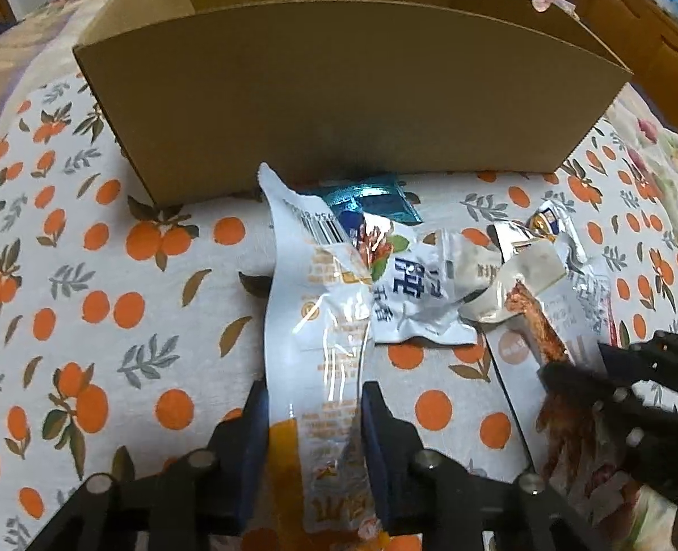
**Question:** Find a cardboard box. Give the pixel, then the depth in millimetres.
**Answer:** (351,92), 150 mm

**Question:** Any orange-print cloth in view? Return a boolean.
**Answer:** True

